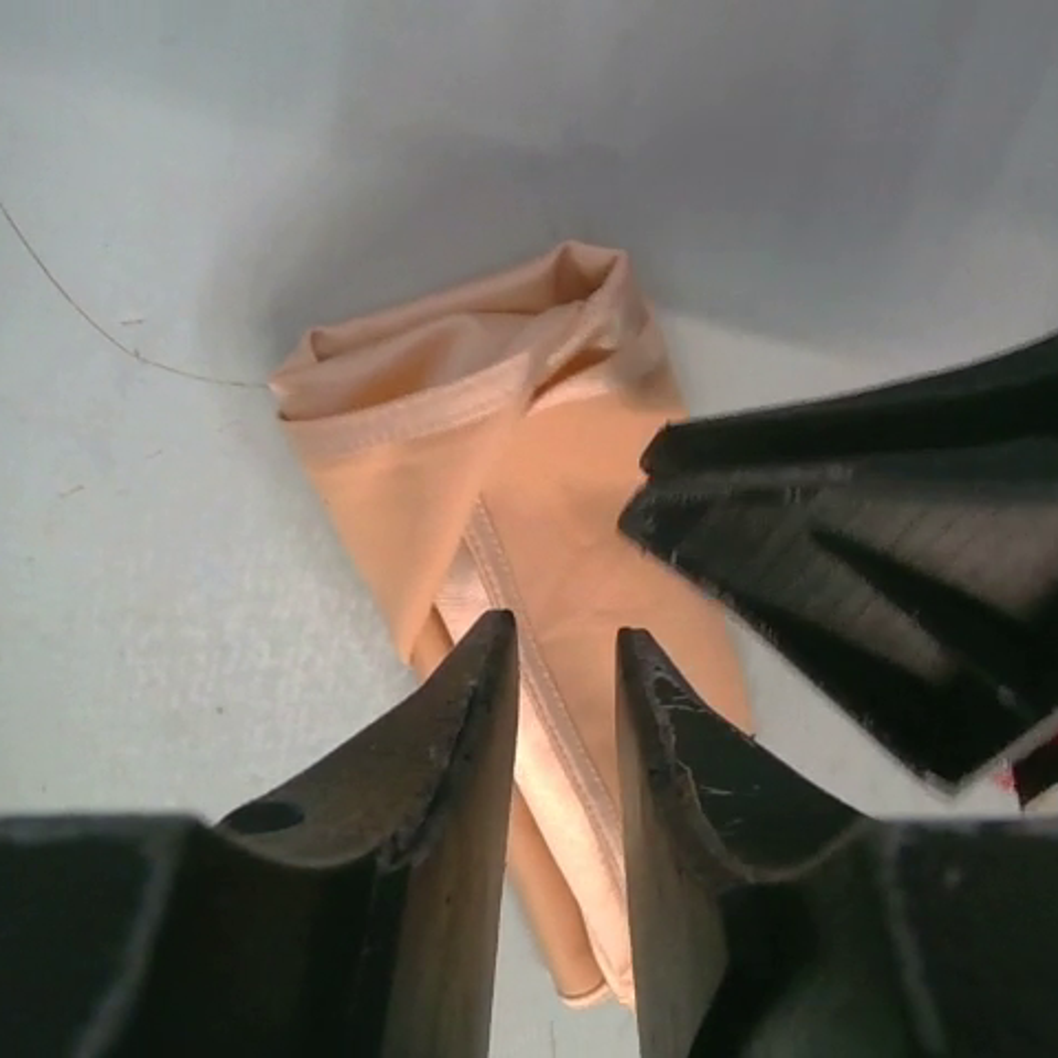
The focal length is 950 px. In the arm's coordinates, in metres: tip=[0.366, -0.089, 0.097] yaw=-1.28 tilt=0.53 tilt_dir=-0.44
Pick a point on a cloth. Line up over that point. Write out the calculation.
Cloth: pixel (479, 402)
Where the gripper would land: (467, 506)
Offset right in the image ≈ 0.003 m
Offset up in the image ≈ 0.023 m
Image right, in the arm's axes = (cos(yaw), sin(yaw)) = (cos(-1.28), sin(-1.28)) = (0.287, -0.958)
Image up, in the arm's axes = (-sin(yaw), cos(yaw)) = (0.958, 0.287)
Move = offset right * image right + offset up * image up = 0.003 * (0.287, -0.958) + 0.023 * (0.958, 0.287) = (0.023, 0.004) m
Target = tip + move = (0.366, -0.089) + (0.023, 0.004) = (0.389, -0.085) m
Length of the move = sqrt(0.023^2 + 0.004^2) = 0.023 m
Already lined up (within 0.02 m)? 0.023 >= 0.02, so no
